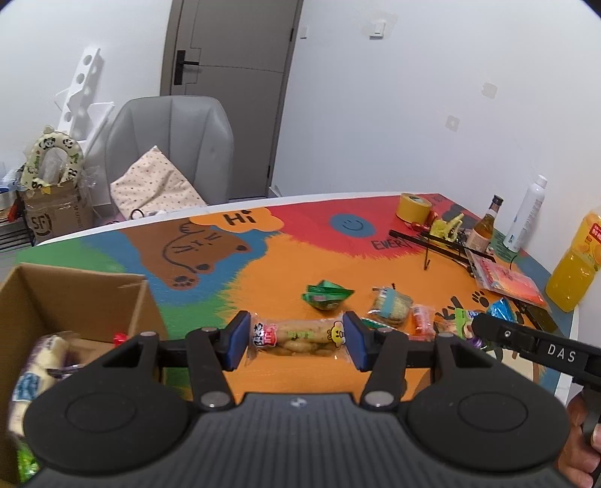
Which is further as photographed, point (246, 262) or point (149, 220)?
point (149, 220)

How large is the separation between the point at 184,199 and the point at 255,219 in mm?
528

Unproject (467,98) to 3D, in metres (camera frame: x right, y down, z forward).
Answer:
(0.600, -0.540, 0.743)

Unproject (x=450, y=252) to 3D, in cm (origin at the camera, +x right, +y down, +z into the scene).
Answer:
(31.1, 0.1, 50.9)

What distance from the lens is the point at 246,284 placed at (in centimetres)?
36.5

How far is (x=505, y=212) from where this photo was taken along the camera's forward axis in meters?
0.728

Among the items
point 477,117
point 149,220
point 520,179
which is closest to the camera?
point 149,220

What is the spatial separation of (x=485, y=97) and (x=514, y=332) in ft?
3.045

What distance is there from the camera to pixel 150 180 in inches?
32.97

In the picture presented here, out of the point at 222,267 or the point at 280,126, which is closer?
the point at 222,267

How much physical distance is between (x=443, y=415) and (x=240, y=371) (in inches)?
9.58

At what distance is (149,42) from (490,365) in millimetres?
1936

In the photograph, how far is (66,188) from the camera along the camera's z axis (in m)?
1.119

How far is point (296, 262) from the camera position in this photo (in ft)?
1.384

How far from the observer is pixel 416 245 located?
535 millimetres

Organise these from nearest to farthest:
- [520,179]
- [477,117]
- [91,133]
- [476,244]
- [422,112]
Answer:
1. [476,244]
2. [520,179]
3. [477,117]
4. [422,112]
5. [91,133]

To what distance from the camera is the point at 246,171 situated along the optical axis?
2.046m

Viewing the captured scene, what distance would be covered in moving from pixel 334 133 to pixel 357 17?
27.40 inches

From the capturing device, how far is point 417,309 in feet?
1.155

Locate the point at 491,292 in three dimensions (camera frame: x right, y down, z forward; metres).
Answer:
(0.372, 0.079, 0.442)

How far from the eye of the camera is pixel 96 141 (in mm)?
1282

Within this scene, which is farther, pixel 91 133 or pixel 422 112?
pixel 91 133

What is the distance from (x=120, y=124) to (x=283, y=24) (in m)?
1.424
